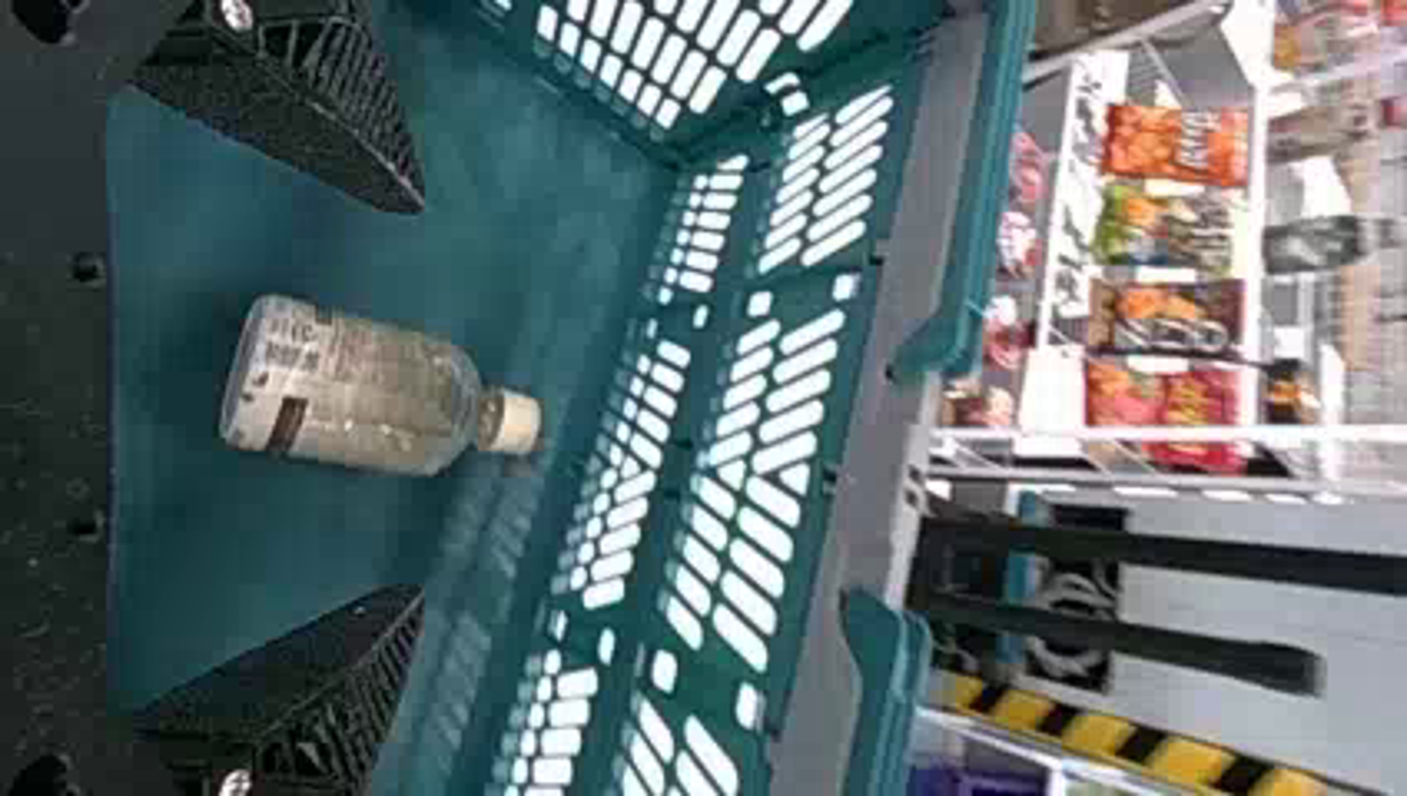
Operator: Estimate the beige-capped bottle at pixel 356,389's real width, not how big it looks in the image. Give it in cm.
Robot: about 6.1 cm
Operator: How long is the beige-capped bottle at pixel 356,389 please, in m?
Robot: about 0.139 m
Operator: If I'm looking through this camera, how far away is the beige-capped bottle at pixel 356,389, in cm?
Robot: about 29.3 cm
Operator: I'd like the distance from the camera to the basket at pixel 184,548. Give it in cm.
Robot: about 30.6 cm
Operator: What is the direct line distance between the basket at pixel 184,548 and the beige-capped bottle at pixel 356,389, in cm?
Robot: about 10.7 cm
